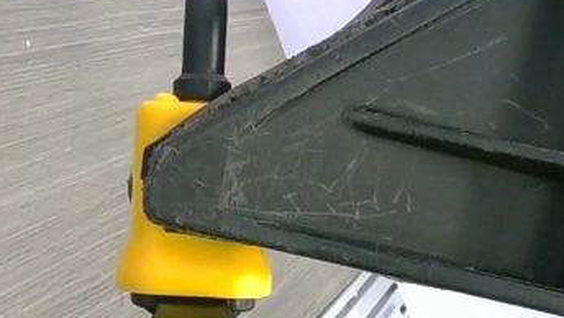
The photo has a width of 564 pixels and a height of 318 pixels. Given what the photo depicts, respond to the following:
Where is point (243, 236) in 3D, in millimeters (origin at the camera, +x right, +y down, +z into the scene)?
(-6, 13, 115)

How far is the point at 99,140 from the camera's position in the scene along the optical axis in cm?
48.4

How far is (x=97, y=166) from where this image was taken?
474mm

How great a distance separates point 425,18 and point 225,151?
0.04 m

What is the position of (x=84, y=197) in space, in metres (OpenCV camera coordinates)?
(-0.130, 0.025, 0.453)

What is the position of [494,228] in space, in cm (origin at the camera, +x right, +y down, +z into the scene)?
(3.6, 1.2, 12.5)

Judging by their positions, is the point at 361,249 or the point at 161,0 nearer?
the point at 361,249

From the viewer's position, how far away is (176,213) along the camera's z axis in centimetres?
11.3

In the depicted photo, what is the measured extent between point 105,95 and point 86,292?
15.1cm

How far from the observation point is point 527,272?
12.6 cm

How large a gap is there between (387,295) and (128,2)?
0.45 metres

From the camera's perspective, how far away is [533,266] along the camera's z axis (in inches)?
5.00

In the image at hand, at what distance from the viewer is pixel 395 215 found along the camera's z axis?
0.12 metres

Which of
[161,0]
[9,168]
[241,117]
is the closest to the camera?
[241,117]

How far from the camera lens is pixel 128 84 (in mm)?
535

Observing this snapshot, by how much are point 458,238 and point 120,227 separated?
37.8 cm

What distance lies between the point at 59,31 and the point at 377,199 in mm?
412

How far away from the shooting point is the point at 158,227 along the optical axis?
0.12 m

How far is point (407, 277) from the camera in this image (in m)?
0.12

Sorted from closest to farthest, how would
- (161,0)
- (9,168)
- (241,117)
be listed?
(241,117)
(9,168)
(161,0)

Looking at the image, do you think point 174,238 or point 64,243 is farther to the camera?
point 64,243

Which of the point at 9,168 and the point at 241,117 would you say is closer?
the point at 241,117

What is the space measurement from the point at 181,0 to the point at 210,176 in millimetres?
549
